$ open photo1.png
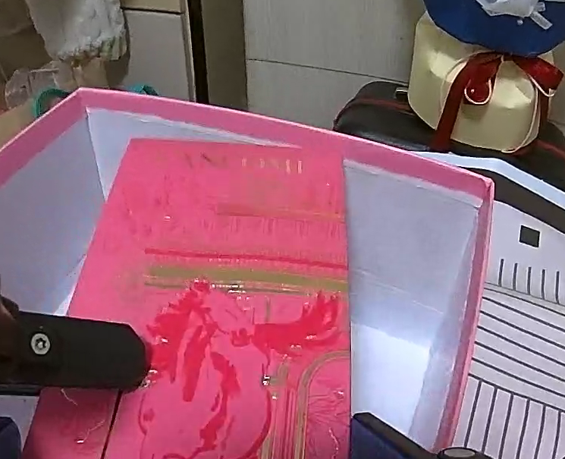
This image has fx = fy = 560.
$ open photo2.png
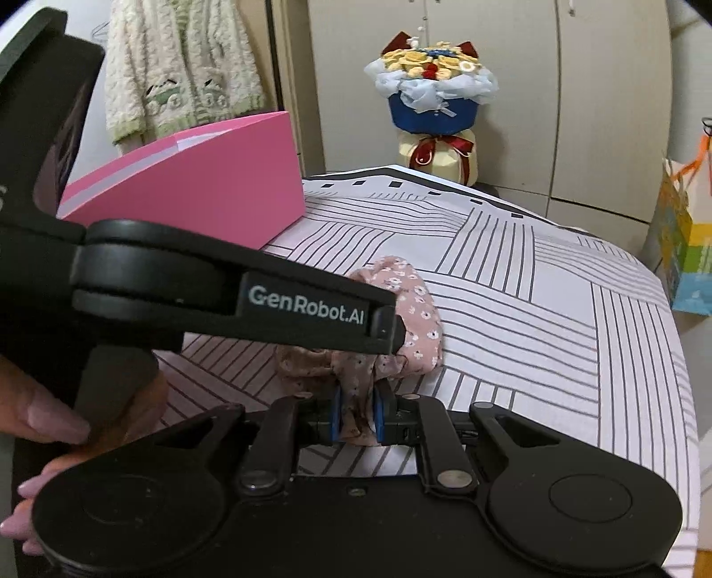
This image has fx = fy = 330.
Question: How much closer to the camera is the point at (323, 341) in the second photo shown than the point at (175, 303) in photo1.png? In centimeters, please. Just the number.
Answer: 7.6

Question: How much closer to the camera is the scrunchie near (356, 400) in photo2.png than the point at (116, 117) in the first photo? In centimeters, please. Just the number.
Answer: 15.1

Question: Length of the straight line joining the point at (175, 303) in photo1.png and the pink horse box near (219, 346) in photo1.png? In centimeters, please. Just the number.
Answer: 2.0

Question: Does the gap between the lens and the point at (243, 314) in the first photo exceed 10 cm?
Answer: Yes

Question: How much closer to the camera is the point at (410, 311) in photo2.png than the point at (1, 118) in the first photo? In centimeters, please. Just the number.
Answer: 75.7

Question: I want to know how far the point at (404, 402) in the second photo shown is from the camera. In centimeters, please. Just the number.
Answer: 10.1

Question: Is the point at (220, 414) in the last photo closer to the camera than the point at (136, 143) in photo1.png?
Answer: Yes

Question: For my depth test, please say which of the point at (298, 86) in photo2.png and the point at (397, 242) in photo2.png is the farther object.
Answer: point at (298, 86) in photo2.png

